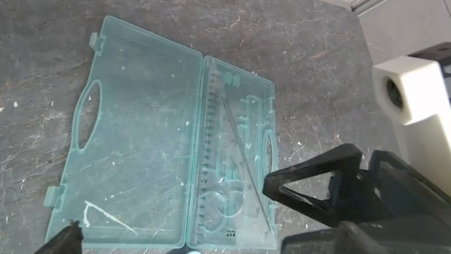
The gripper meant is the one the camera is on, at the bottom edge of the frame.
What is the distance that the fingertips are from the lid at <123, 189>, in millimeters? Reply in plain English. Straight-line range from the fingertips to the lid at <123, 189>: 237 millimetres.
